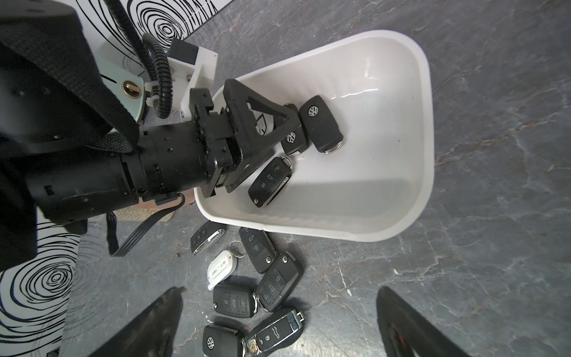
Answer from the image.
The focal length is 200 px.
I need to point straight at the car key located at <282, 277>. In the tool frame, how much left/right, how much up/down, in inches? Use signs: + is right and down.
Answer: 0.1, 4.1
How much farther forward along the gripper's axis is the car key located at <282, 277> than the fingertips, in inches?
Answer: 3.6
